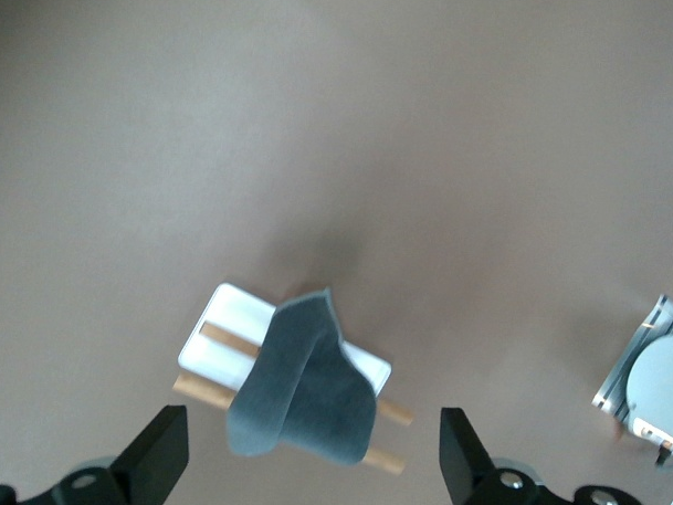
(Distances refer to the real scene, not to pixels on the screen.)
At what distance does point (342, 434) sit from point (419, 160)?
0.32m

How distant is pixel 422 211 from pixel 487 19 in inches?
9.77

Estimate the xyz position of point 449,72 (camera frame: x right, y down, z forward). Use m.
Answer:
(0.137, -0.219, 0.516)

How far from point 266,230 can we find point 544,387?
454mm

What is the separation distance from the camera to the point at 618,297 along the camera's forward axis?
0.62m

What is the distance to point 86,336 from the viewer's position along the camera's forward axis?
1.526ft

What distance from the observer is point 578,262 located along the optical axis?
0.59 meters

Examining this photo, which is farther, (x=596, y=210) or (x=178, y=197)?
(x=596, y=210)

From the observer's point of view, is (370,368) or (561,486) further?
(561,486)

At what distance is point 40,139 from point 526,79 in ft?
1.84

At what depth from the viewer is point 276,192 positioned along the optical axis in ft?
1.60

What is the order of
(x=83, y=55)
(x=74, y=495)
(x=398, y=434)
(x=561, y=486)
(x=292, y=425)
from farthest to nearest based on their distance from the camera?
(x=561, y=486) → (x=398, y=434) → (x=83, y=55) → (x=292, y=425) → (x=74, y=495)

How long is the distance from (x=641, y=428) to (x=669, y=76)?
51.5cm

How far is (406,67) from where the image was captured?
0.50 metres

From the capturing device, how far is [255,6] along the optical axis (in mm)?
459

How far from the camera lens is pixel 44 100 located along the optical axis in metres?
0.43

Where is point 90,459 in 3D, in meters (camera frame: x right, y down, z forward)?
(-0.278, 0.233, 0.482)

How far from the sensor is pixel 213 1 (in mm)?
449

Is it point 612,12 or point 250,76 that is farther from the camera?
point 612,12

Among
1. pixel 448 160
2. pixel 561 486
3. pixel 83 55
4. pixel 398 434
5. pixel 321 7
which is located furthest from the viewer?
pixel 561 486

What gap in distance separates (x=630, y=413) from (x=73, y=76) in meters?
0.86

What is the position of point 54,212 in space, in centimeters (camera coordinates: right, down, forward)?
(-29.0, -4.1, 44.3)

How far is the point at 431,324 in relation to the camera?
1.822 feet
